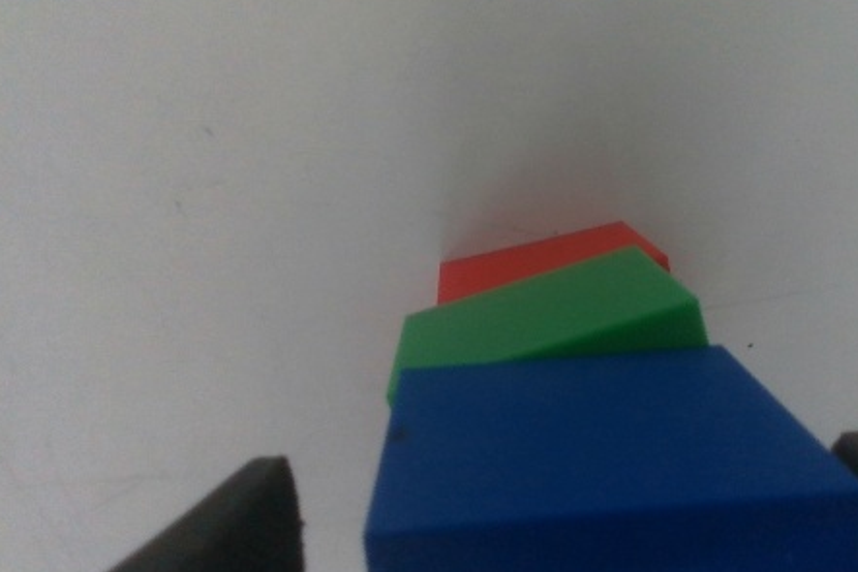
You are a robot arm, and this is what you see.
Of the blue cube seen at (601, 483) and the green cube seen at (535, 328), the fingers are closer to the blue cube.
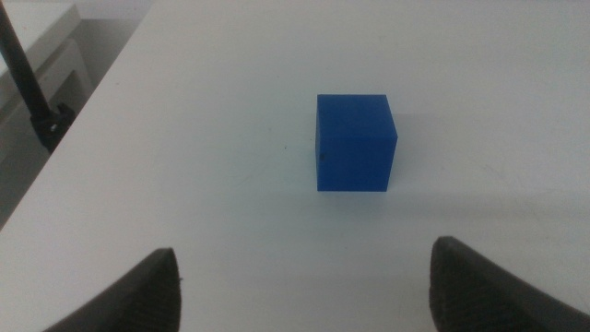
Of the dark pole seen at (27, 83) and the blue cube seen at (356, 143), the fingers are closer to the blue cube.
